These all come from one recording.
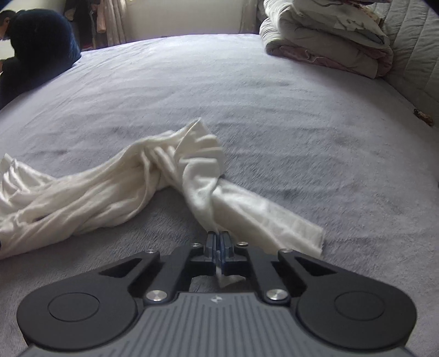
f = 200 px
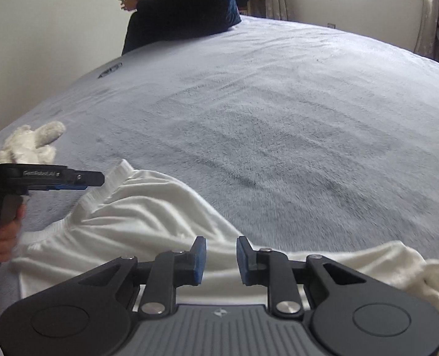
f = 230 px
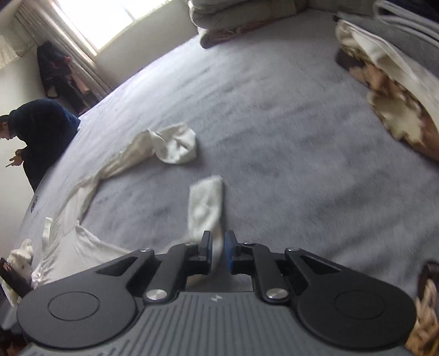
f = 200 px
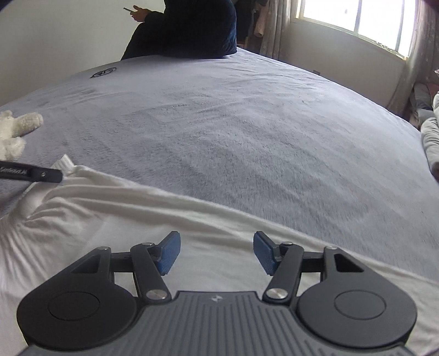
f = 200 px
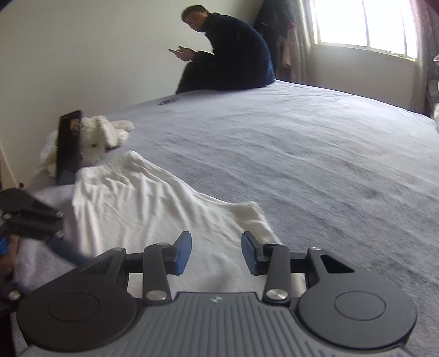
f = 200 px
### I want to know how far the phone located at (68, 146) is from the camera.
roughly 35.4 cm

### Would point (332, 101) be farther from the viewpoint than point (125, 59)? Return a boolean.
false

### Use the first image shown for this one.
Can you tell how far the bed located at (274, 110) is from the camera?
roughly 32.2 cm

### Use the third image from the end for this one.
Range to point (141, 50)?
roughly 201.3 cm

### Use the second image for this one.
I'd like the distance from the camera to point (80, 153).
roughly 39.5 cm

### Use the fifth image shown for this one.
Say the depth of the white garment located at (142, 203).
roughly 25.6 cm

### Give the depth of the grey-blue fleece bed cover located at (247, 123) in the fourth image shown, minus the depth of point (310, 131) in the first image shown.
11.4 cm

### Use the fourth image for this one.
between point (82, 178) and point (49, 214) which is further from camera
point (82, 178)

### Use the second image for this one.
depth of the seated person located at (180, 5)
roughly 89.8 cm

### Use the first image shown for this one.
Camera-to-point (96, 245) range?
roughly 16.5 cm

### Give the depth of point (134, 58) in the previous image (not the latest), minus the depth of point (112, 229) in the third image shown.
56.2 cm

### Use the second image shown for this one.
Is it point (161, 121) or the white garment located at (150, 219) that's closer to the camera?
the white garment located at (150, 219)

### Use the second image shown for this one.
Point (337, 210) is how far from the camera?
roughly 23.7 cm

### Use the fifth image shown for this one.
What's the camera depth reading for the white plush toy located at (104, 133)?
roughly 39.2 cm

